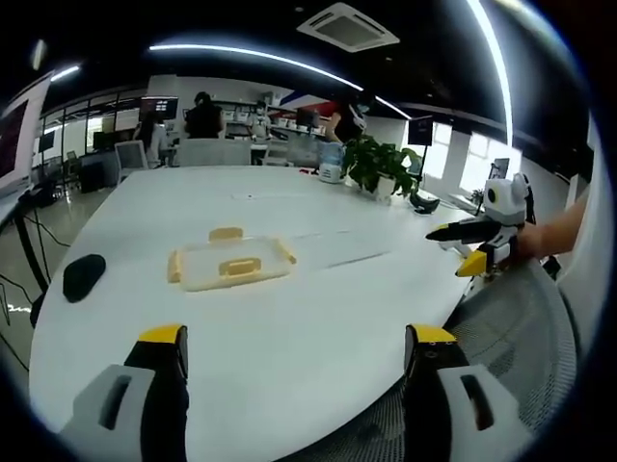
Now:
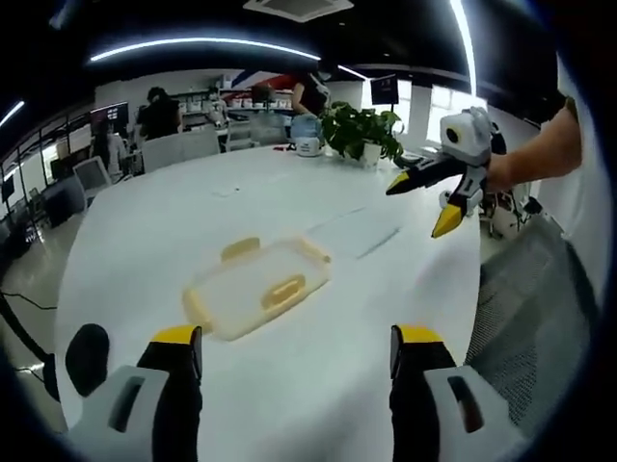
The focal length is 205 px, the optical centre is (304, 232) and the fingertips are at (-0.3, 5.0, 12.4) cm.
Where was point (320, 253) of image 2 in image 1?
[287, 253]
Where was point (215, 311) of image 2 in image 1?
[187, 270]
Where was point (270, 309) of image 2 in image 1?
[225, 276]
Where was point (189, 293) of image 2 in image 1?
[175, 255]
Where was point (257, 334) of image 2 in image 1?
[212, 293]
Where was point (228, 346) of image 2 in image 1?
[186, 295]
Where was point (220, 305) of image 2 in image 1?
[193, 267]
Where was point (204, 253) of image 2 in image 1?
[199, 233]
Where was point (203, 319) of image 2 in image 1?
[176, 270]
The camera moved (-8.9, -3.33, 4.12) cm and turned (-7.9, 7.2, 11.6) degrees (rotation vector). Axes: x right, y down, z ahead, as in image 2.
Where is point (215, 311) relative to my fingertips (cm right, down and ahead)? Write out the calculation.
In image 1: (187, 270)
Lens distortion: too large to triangulate
Depth by eye ≈ 20.9 cm
Right of the camera ≈ -10.3 cm
Down from the camera ≈ 9.1 cm
Offset = (right, down, depth) - fingertips = (-10.3, 9.1, 20.9) - (-0.3, 5.0, 12.4) = (-10.0, 4.1, 8.5) cm
Between the fingers? no
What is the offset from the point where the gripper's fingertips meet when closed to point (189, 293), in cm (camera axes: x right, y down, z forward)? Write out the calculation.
In image 1: (175, 255)
Lens distortion: too large to triangulate
Depth by eye ≈ 22.3 cm
Right of the camera ≈ -14.7 cm
Down from the camera ≈ 7.7 cm
Offset = (right, down, depth) - fingertips = (-14.7, 7.7, 22.3) - (-0.3, 5.0, 12.4) = (-14.4, 2.7, 9.9) cm
Between the fingers? no
